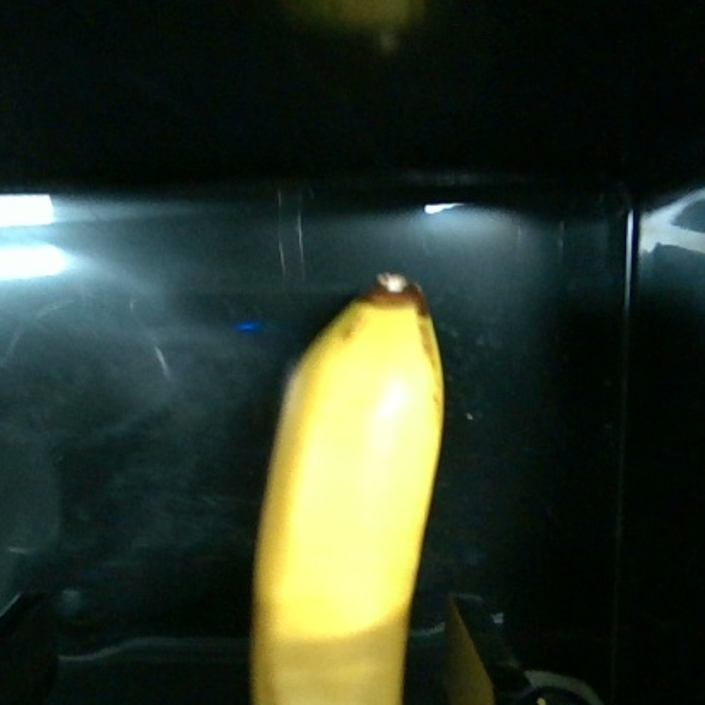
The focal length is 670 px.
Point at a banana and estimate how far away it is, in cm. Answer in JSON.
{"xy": [361, 414], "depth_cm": 13.9}
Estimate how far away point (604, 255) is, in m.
0.173
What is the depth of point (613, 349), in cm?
17.6
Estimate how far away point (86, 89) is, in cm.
11.0
